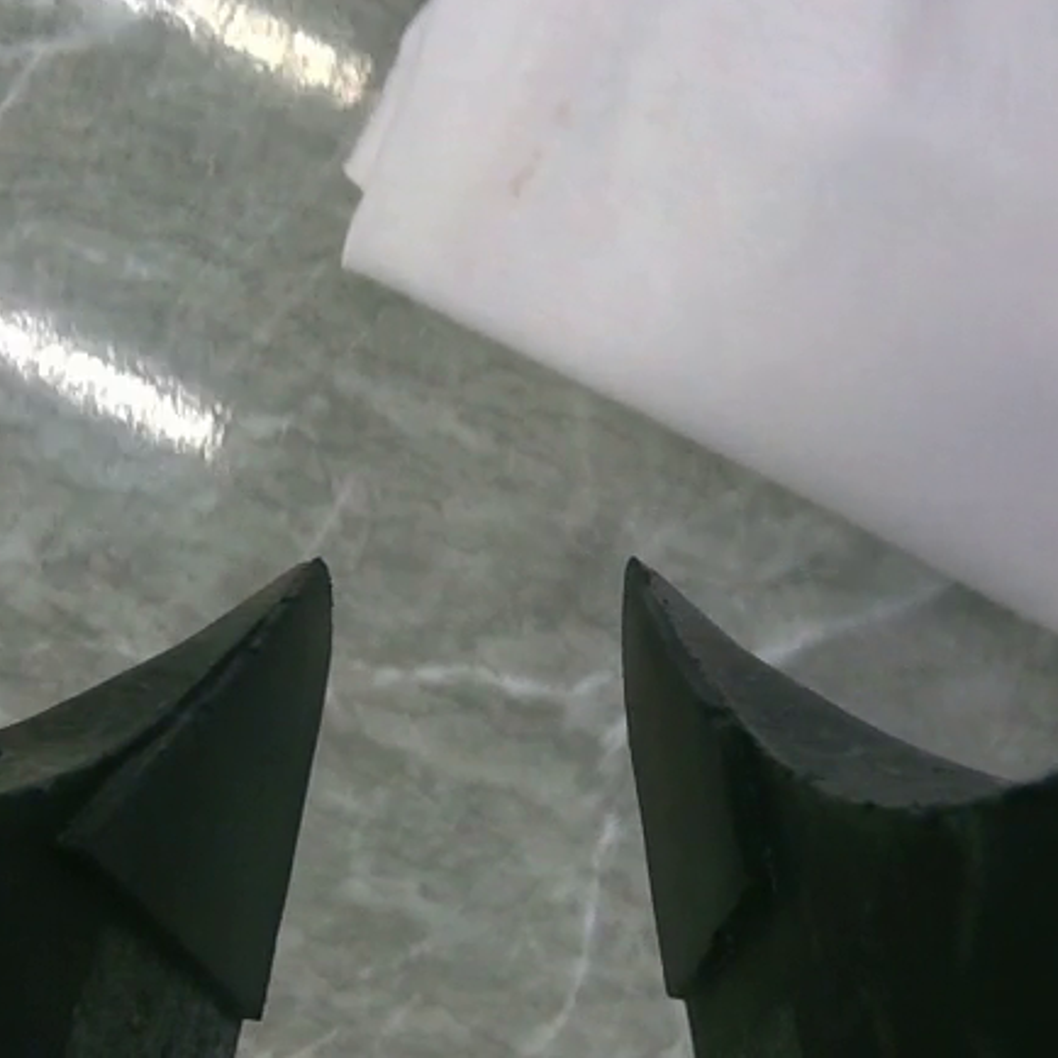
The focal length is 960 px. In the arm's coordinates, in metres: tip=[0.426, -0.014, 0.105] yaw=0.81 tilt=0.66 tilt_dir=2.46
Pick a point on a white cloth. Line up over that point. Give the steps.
White cloth: pixel (873, 181)
Where the gripper would land: (510, 462)
Gap right in the picture ≈ 0.072 m
Gap up in the picture ≈ 0.063 m
Picture right, in the arm's axes = (cos(yaw), sin(yaw)) = (cos(0.81), sin(0.81)) = (0.689, 0.724)
Picture up, in the arm's axes = (-sin(yaw), cos(yaw)) = (-0.724, 0.689)
Move = gap right × picture right + gap up × picture up = 0.072 × (0.689, 0.724) + 0.063 × (-0.724, 0.689) = (0.004, 0.096) m
New position = tip + move = (0.426, -0.014) + (0.004, 0.096) = (0.430, 0.082) m
Distance to move = √(0.004² + 0.096²) = 0.096 m
Lined up before the move (within 0.02 m)? 0.096 ≥ 0.02, so no
